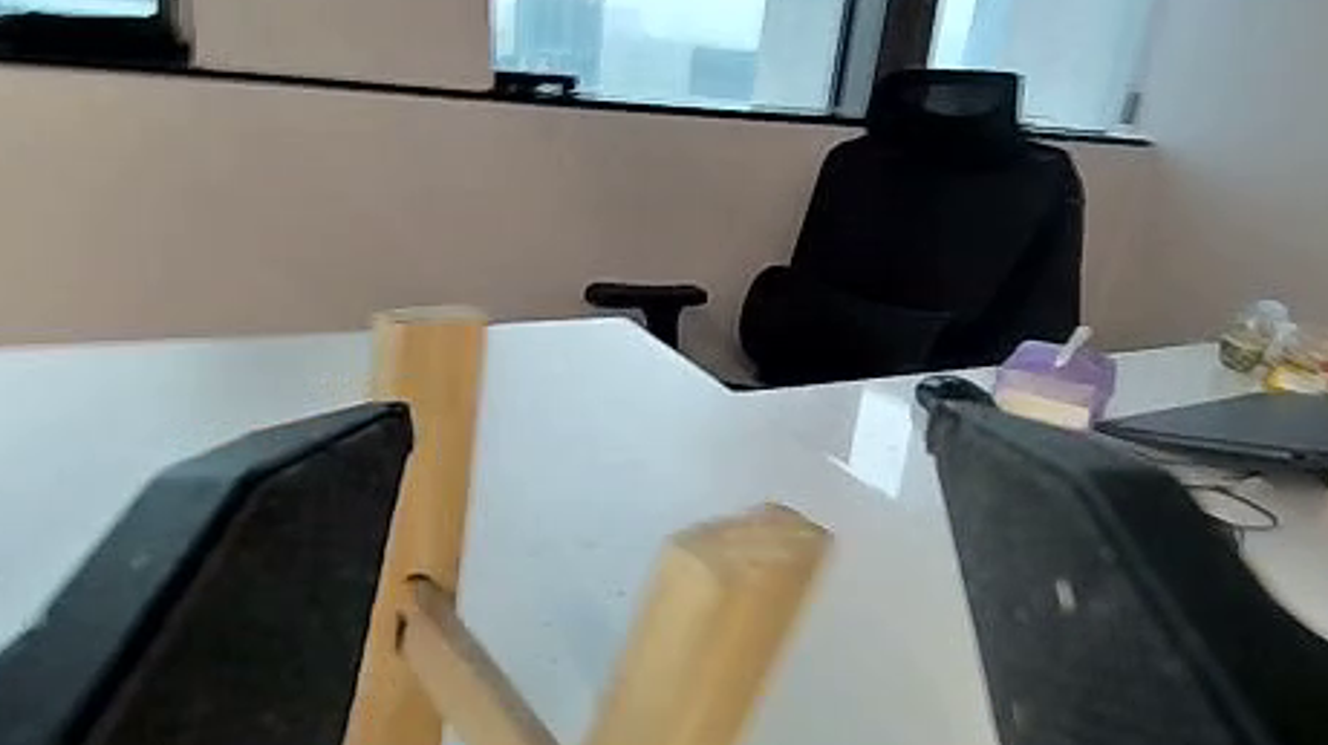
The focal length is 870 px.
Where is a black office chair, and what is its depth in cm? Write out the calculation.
Position in the image: (925, 258)
Edge pixels: (801, 234), (1085, 202)
Apparent size = sqrt((1085 - 801)**2 + (234 - 202)**2) = 286 px
Physical size ~ 51.0 cm
Depth = focal length * physical size / apparent size = 870 * 51.0 / 286 = 155.1 cm
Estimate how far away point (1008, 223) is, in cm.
151.5
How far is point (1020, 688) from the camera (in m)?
0.080
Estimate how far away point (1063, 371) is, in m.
0.871
